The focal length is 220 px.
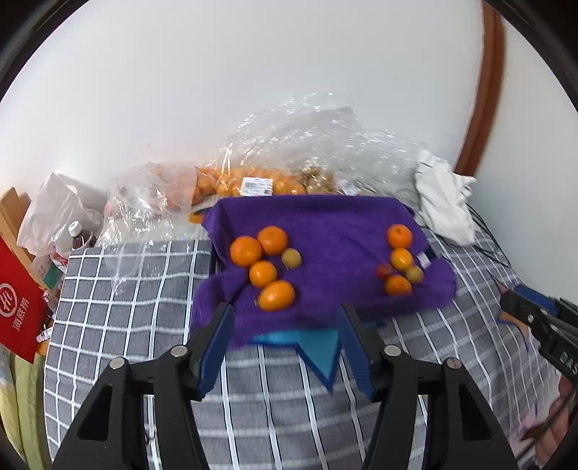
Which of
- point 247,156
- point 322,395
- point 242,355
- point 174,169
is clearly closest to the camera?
point 322,395

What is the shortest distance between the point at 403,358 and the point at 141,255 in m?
0.343

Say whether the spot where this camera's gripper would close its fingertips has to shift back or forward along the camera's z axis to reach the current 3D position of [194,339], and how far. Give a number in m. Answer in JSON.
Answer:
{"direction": "back", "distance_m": 0.052}

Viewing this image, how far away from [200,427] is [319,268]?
0.246 meters

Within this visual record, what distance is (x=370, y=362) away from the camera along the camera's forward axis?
2.66 inches

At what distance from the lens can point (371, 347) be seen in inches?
2.94

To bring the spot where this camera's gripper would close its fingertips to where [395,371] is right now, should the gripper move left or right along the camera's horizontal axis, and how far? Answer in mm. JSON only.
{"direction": "right", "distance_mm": 38}

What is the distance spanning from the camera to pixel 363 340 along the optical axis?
0.259ft

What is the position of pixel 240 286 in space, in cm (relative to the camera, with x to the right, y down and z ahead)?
(-5.5, 4.3, 26.1)

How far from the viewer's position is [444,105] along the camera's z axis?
392 millimetres

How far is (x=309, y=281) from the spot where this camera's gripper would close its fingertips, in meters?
0.158

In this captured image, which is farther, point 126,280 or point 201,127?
point 201,127

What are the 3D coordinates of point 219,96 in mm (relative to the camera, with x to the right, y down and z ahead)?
(-132, -307, 350)

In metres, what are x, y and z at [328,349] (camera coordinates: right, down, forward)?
(0.048, 0.111, 0.229)

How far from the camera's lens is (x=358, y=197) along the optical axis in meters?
0.375

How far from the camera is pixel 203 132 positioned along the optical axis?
15.60 inches

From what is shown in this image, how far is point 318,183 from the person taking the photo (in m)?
0.409

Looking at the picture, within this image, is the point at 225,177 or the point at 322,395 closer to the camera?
the point at 322,395

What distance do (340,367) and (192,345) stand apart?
0.629 feet

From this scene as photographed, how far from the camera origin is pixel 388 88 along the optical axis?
37.0 cm

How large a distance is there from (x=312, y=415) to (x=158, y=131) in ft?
1.807

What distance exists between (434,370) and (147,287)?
1.035 feet

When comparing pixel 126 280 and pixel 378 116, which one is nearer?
pixel 126 280

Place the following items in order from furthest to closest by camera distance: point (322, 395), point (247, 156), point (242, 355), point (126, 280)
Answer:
1. point (247, 156)
2. point (126, 280)
3. point (242, 355)
4. point (322, 395)

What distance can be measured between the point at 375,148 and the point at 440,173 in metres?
0.155

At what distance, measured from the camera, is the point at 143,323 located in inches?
8.74

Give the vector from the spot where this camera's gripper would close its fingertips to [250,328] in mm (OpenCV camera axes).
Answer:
(-36, 44, 84)
